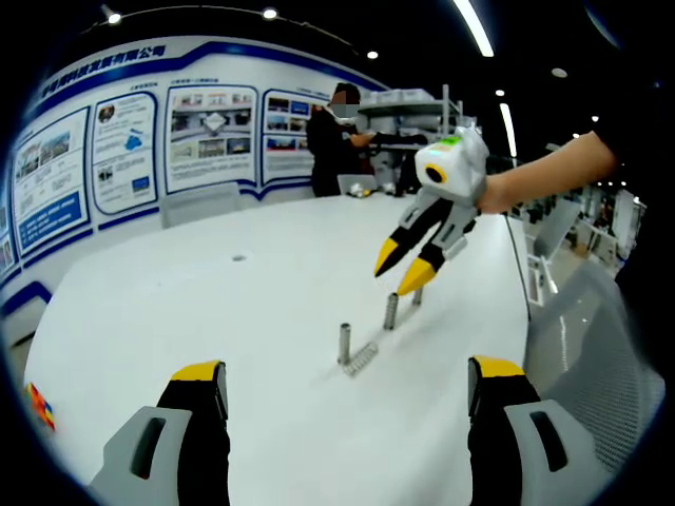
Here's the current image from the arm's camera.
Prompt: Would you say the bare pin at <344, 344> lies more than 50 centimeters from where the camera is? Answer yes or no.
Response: no

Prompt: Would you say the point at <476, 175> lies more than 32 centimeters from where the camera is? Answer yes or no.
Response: no

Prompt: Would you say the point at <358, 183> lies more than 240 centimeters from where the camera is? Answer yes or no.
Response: no

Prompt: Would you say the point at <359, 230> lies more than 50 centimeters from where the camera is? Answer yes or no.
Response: yes

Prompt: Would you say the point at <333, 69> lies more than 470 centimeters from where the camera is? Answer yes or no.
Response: no

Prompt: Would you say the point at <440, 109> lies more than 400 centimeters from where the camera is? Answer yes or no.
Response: no

